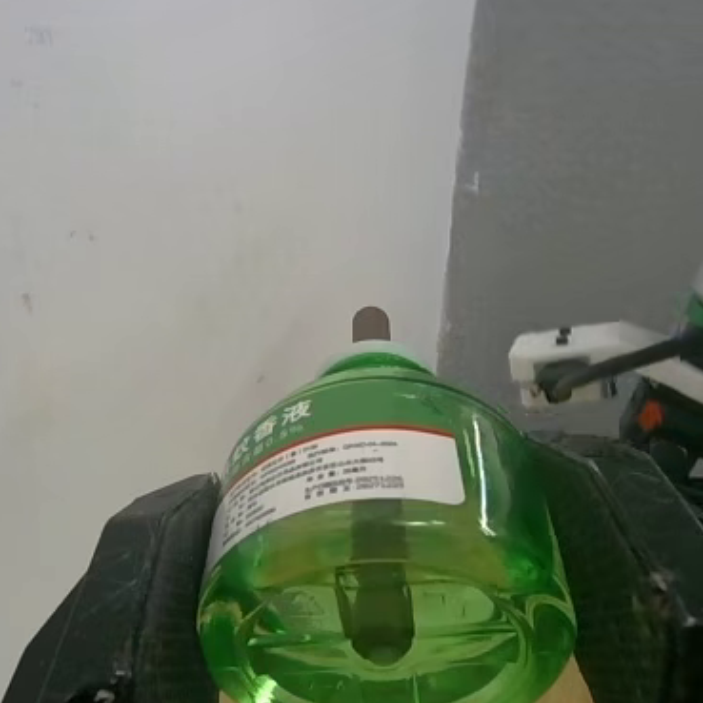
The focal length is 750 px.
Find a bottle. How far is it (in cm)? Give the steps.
Position in the image: (383, 597)
Edges: (202, 590), (546, 504)
Span in pixels = sqrt((546 - 202)^2 + (590 - 504)^2) = 355 px
True span ≈ 4.0 cm
Depth = focal length * true span / span in pixels = 750 * 4.0 / 355 = 8.5 cm
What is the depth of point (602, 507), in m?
0.075
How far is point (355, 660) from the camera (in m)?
0.087
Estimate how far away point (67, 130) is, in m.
0.323
